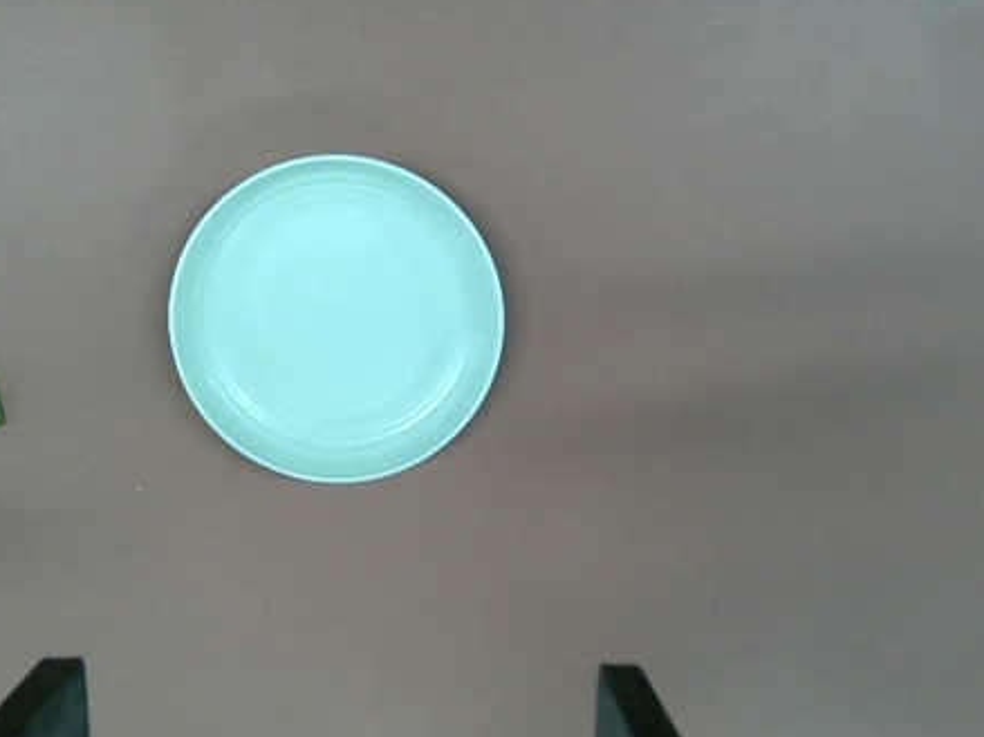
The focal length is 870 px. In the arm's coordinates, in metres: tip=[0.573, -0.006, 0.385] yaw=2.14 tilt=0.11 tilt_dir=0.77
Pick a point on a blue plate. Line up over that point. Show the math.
Blue plate: at (335, 310)
Going straight down, the gripper lands at: (369, 330)
Error right in the picture ≈ -0.021 m
Error up in the picture ≈ 0.013 m
Picture right, in the arm's axes = (cos(yaw), sin(yaw)) = (cos(2.14), sin(2.14)) = (-0.539, 0.842)
Picture up, in the arm's axes = (-sin(yaw), cos(yaw)) = (-0.842, -0.539)
Move = error right · picture right + error up · picture up = -0.021 · (-0.539, 0.842) + 0.013 · (-0.842, -0.539) = (0.000, -0.025) m
Goal = tip + move = (0.573, -0.006) + (0.000, -0.025) = (0.573, -0.031) m
Distance to move = √(0.000² + (-0.025)²) = 0.025 m
Lined up before moving (within 0.02 m)? 0.025 ≥ 0.02, so no
